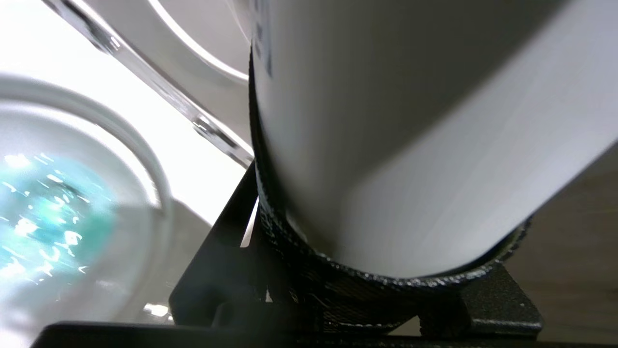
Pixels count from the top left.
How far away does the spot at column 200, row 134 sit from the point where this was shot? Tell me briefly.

About 40.2 centimetres from the camera.

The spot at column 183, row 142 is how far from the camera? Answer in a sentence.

The depth is 39.0 centimetres.

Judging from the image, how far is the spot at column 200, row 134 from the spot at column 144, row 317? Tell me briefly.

Approximately 21.9 centimetres.

